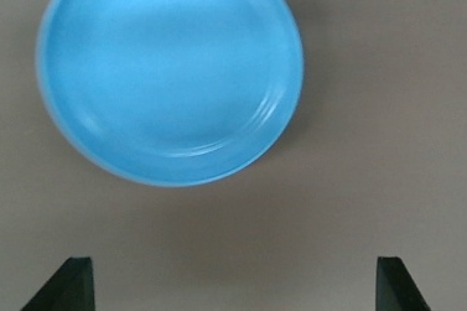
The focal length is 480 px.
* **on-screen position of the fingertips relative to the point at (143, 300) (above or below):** Above.
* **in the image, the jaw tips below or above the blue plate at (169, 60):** Below.
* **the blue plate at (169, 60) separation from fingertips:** 24 cm.
